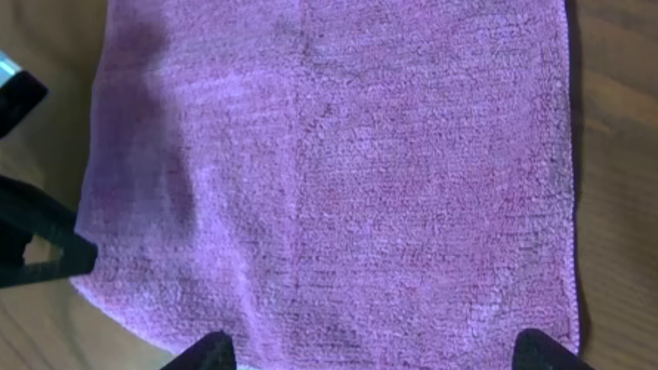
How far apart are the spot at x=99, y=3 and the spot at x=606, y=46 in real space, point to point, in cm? 33.3 cm
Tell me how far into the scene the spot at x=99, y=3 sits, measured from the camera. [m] 0.357 m
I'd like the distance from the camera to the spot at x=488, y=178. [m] 0.228 m
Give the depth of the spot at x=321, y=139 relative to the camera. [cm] 26.9 cm
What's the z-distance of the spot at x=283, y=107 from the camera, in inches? 11.1 in
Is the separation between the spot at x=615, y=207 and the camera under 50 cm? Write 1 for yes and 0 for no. 1
